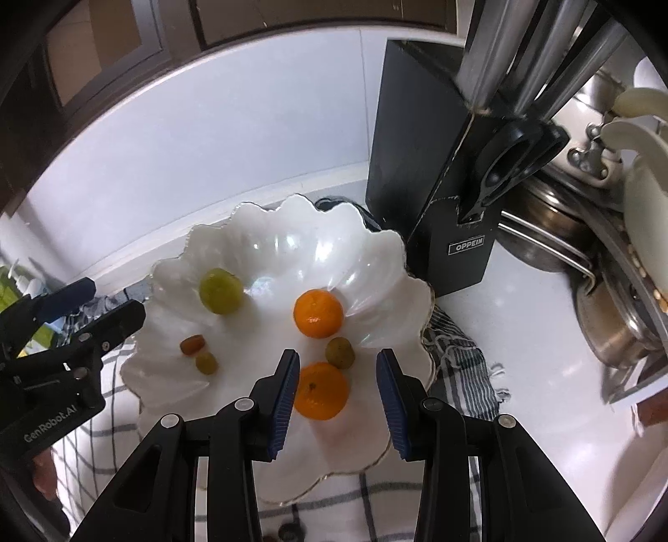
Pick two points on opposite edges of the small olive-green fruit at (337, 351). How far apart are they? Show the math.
Actual size ≈ 2.7 cm
Edges: (326, 344), (354, 361)
Size in pixels = √((354 - 326)² + (361 - 344)²) = 33 px
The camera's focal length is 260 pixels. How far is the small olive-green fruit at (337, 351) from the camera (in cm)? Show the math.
Distance from the camera = focal length · actual size / size in pixels = 260 · 2.7 / 33 = 21.3 cm
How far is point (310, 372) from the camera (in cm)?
18.4
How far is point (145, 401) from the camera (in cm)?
16.2
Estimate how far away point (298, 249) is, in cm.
27.9
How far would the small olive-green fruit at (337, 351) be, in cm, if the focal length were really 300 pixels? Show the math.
Distance from the camera = focal length · actual size / size in pixels = 300 · 2.7 / 33 = 24.5 cm
